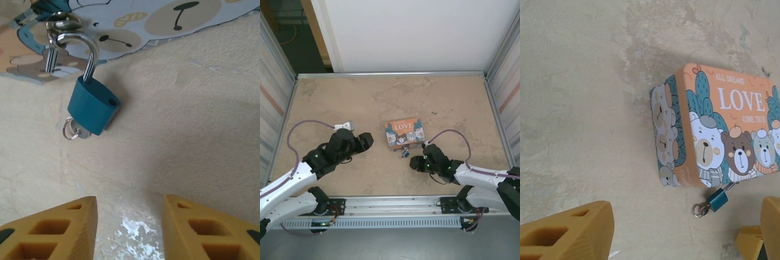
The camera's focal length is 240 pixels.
1. left or right for the cartoon bears at (737, 154)
right
2. Where does the box at (734, 108) sit, left or right, with respect to the gripper?
right
3. How far should I advance the hand so its fingertips are level with the box at (734, 108) (millimetres)?
189 millimeters
